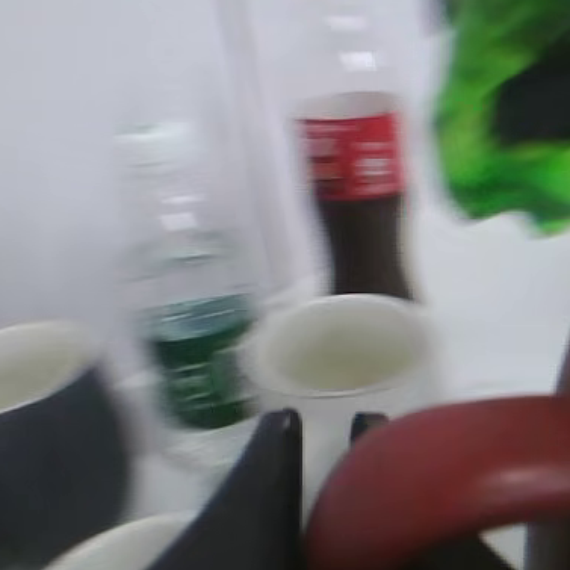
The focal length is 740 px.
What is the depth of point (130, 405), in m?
0.446
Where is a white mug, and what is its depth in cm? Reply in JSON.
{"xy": [331, 359], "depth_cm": 35.1}
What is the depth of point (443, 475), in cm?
6.9
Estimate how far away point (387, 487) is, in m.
0.072
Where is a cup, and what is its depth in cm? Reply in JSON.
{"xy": [12, 408], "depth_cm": 30.4}
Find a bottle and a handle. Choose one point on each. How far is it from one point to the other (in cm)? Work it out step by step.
Bottle: pixel (348, 124), depth ≈ 38.3 cm
Handle: pixel (439, 473), depth ≈ 6.9 cm
Gap in the image plane ≈ 9.3 cm
Depth gap = 38.3 - 6.9 = 31.4 cm
Total distance = sqrt(gap in the image plane^2 + depth gap^2) = sqrt(9.3^2 + 31.4^2) = 32.7 cm
